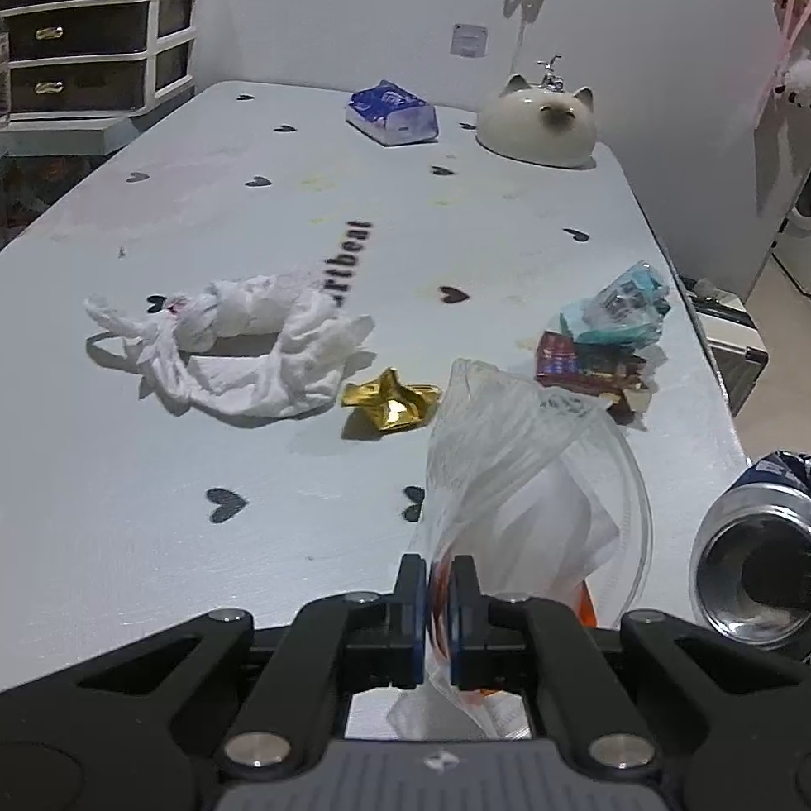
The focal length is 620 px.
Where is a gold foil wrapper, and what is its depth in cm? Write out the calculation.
Location: (388, 399)
Endpoints: (376, 431), (399, 377)
Size in the image = √((399 − 376)² + (431 − 377)²) = 59 px
Actual size ≈ 4.1 cm
Depth = focal length × actual size ÷ size in the image = 620 × 4.1 ÷ 59 = 43.1 cm
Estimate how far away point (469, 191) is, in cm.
71.1
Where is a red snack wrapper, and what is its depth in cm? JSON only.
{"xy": [585, 368], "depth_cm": 46.1}
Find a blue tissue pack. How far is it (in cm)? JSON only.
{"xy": [391, 112], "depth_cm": 75.2}
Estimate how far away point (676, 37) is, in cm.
82.5
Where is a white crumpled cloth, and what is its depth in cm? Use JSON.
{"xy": [243, 352], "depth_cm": 43.5}
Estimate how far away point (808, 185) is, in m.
2.416
